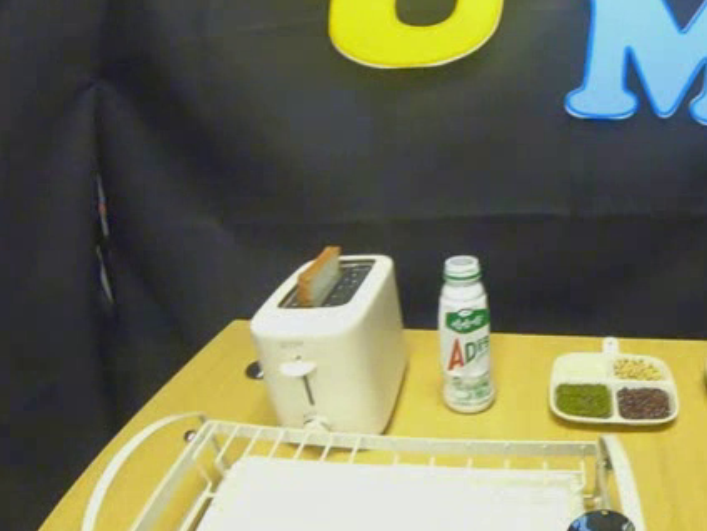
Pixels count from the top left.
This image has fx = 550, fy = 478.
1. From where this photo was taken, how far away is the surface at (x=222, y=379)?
Depth: 75.6 cm.
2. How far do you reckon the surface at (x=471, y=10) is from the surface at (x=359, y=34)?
Roughly 18.6 cm.
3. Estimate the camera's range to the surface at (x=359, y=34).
The camera is 85.8 cm from the surface at (x=359, y=34).
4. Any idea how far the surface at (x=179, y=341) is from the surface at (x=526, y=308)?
I'd say 68.7 cm.
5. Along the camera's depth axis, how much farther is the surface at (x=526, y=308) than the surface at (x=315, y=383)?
The surface at (x=526, y=308) is farther by 36.3 cm.
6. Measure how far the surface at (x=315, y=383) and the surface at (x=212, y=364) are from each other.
That's roughly 34.1 cm.
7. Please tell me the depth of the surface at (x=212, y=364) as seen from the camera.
Its depth is about 81.2 cm.
